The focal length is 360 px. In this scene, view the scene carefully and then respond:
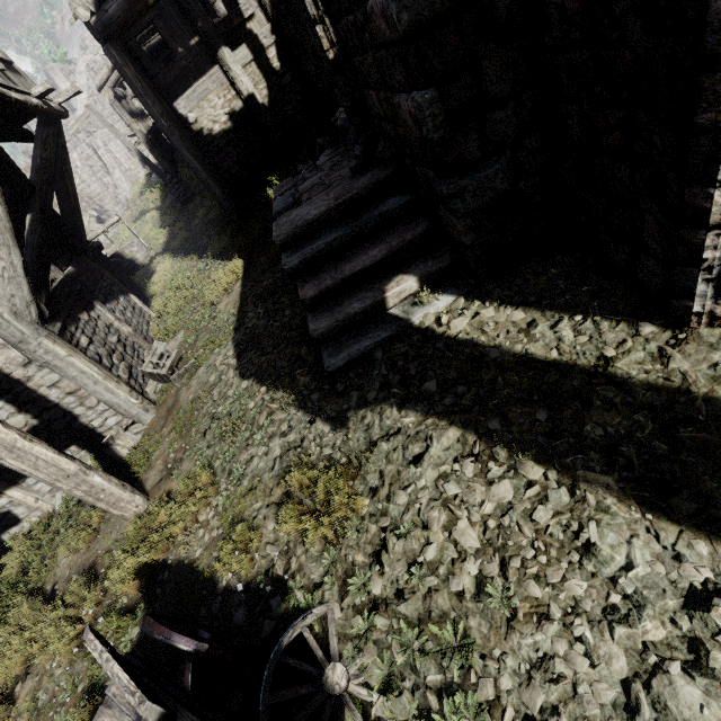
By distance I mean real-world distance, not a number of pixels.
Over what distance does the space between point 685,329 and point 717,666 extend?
8.21 ft

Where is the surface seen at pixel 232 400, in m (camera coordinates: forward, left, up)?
(6.16, 2.18, -0.68)

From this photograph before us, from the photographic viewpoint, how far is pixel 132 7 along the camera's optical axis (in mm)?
8641

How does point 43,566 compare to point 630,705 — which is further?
point 43,566

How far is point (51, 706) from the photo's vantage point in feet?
14.3

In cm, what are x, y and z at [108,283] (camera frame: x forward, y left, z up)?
(998, 697, 214)

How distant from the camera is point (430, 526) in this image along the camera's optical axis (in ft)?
11.0

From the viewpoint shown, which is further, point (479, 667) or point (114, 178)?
point (114, 178)

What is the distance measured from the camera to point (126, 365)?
25.3 ft

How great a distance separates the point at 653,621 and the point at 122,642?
5.51 m

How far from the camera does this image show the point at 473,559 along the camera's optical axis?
119 inches

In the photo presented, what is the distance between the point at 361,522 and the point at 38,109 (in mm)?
9160

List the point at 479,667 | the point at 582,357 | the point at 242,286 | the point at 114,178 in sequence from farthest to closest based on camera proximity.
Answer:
the point at 114,178, the point at 242,286, the point at 582,357, the point at 479,667

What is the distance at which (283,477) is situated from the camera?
462cm

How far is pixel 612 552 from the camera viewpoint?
2623 millimetres

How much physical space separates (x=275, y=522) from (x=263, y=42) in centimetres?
1407

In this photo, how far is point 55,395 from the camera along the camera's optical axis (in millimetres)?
6496

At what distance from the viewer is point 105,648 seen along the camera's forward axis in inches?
111

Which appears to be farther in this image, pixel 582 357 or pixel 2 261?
pixel 2 261

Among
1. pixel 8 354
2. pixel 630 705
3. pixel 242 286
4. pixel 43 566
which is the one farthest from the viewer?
pixel 242 286

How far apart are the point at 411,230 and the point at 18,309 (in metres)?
6.38

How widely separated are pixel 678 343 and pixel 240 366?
6.19 metres

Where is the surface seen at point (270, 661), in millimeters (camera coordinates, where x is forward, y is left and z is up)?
(3066, 762, -2563)
